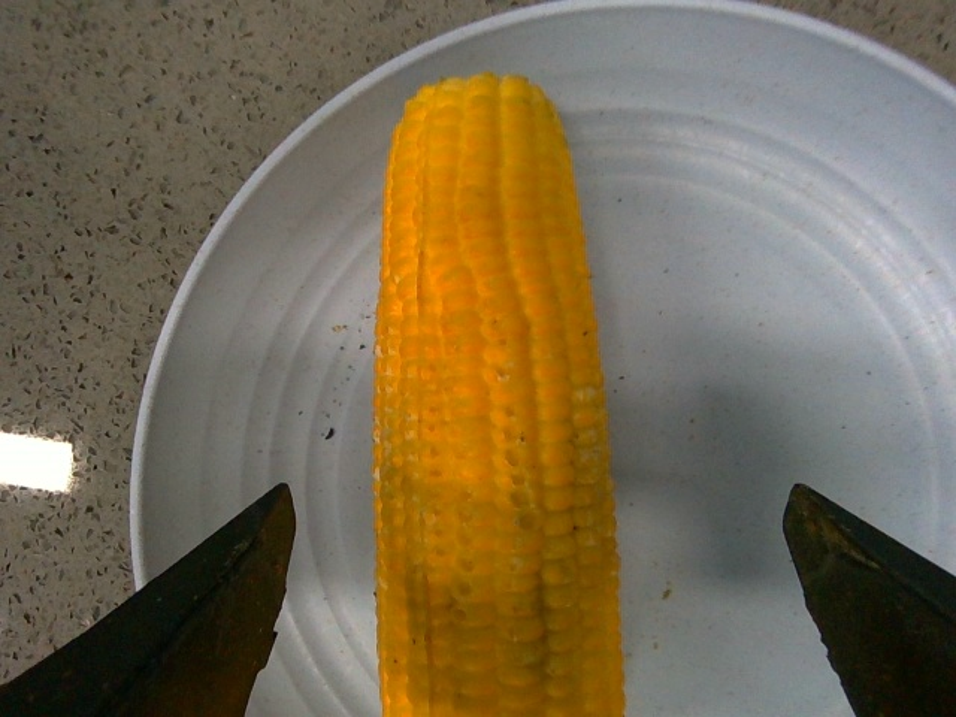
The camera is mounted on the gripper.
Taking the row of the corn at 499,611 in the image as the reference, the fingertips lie above it.
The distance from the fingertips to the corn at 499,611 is 0.8 in.
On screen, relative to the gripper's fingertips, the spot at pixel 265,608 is lower.
